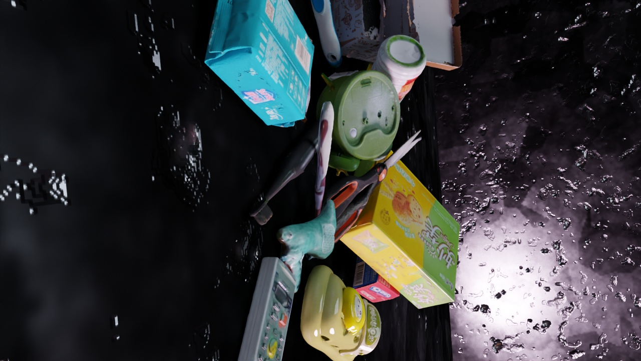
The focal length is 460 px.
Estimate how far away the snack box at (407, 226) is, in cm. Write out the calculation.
Opposite edges: (359, 216), (454, 301)
Actual size parallel to the image plane: about 19.9 cm
Apparent size = sqrt((454 - 359)^2 + (301 - 216)^2) = 127 px
Distance = focal length * actual size / apparent size = 460 * 19.9 / 127 = 72.1 cm
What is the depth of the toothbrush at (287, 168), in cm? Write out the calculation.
Opposite edges: (319, 124), (255, 220)
Actual size parallel to the image plane: about 12.4 cm
Apparent size = sqrt((319 - 255)^2 + (220 - 124)^2) = 115 px
Distance = focal length * actual size / apparent size = 460 * 12.4 / 115 = 49.6 cm
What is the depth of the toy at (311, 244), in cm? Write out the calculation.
Opposite edges: (332, 200), (295, 291)
Actual size parallel to the image plane: about 10.6 cm
Apparent size = sqrt((332 - 295)^2 + (291 - 200)^2) = 98 px
Distance = focal length * actual size / apparent size = 460 * 10.6 / 98 = 49.8 cm
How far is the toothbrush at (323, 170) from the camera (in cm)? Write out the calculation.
Opposite edges: (325, 101), (323, 258)
Actual size parallel to the image plane: about 18.0 cm
Apparent size = sqrt((325 - 323)^2 + (258 - 101)^2) = 157 px
Distance = focal length * actual size / apparent size = 460 * 18.0 / 157 = 52.7 cm
